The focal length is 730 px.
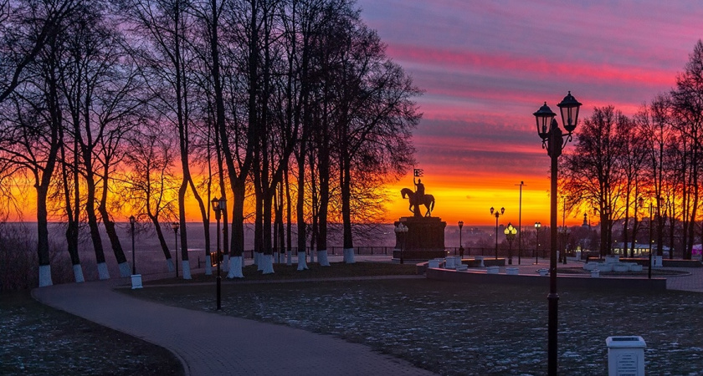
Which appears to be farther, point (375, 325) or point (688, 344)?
point (375, 325)

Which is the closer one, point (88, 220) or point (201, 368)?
point (201, 368)

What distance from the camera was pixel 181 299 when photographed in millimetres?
25578

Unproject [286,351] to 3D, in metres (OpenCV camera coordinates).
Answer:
(-1.21, 3.06, 13.59)

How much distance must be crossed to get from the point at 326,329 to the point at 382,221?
35993mm

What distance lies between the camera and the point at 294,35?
117ft

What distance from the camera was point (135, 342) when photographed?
15.4m

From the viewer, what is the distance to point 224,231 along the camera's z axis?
4453 cm

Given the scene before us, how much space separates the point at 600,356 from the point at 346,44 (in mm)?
30183

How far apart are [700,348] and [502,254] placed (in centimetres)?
6384

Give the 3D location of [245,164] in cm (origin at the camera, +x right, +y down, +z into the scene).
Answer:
(-481, -108, 3300)

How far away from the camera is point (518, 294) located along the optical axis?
82.5 ft

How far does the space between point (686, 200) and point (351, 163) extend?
25619mm

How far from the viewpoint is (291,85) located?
122 ft

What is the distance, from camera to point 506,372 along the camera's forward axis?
11211 millimetres

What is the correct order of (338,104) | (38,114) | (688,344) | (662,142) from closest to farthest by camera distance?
(688,344), (38,114), (338,104), (662,142)

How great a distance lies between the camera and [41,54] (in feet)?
100

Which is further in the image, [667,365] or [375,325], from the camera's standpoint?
[375,325]

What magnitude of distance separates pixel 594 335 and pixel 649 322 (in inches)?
104

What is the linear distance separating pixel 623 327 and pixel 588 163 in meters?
39.7

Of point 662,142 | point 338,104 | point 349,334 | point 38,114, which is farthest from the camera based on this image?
point 662,142

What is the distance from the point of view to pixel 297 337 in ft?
50.7

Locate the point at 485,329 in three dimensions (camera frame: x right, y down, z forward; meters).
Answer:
(3.00, 3.16, 16.19)
